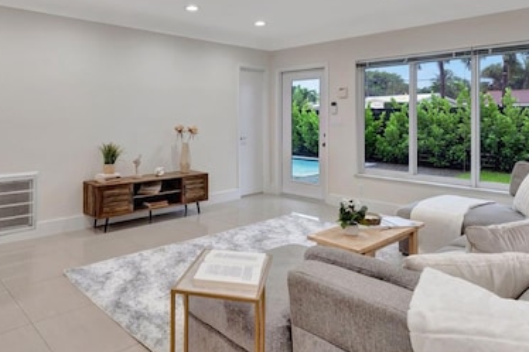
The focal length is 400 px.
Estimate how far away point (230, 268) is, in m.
1.525
